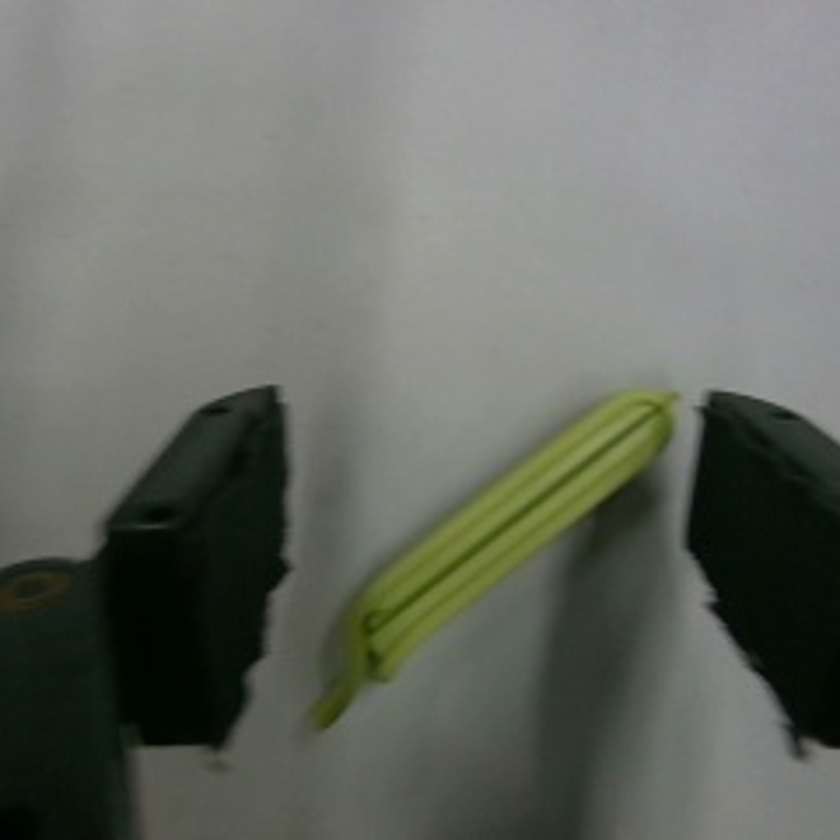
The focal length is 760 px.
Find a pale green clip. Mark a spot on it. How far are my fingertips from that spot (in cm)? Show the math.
Where the fingertips would meet: pixel (484, 471), depth ~ 11.4 cm
Pale green clip: pixel (586, 463), depth ~ 10.6 cm
Ahead = object depth - fingertip depth = 10.6 - 11.4 = -0.8 cm
Right of the fingertips ~ 1.4 cm
Down from the fingertips ~ -0.1 cm
Total distance = sqrt(ahead**2 + right**2 + down**2) = sqrt((-0.8)**2 + 1.4**2 + (-0.1)**2) = 1.6 cm
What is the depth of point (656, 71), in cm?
12.2
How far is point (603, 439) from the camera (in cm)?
10.5
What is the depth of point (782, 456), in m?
0.078
